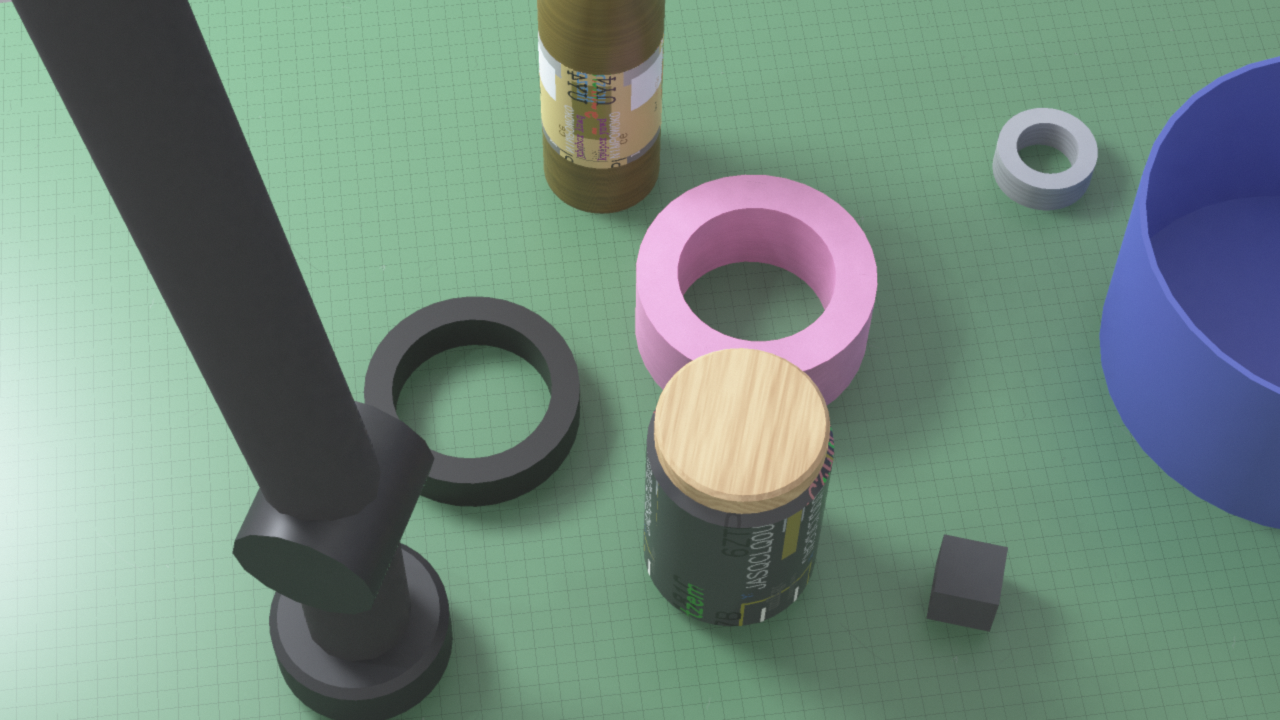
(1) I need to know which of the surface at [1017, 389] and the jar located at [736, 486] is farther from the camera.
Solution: The surface at [1017, 389]
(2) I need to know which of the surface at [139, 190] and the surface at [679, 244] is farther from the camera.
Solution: The surface at [679, 244]
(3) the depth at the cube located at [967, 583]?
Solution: ~105.1 cm
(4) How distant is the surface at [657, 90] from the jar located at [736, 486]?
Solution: ~24.6 cm
